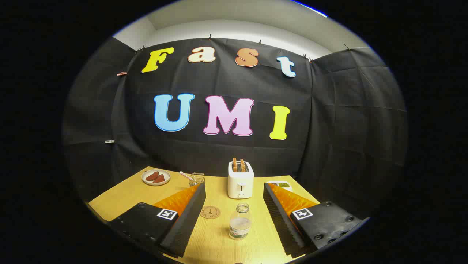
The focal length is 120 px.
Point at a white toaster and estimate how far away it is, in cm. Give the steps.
Pixel: (240, 179)
Edges: (227, 180), (253, 180)
Size in pixels = 253 - 227 = 26 px
Actual size: about 11.3 cm
Distance = focal length * actual size / size in pixels = 120 * 11.3 / 26 = 52.2 cm
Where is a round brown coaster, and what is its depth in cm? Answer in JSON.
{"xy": [210, 212], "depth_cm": 38.1}
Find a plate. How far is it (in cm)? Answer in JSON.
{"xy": [155, 177], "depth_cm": 58.3}
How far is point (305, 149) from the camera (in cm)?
95.7
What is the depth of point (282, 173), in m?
0.911
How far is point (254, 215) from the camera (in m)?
0.385
